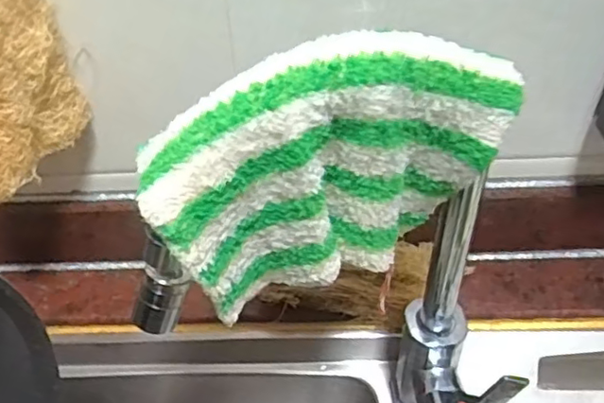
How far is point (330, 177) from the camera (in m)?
0.267
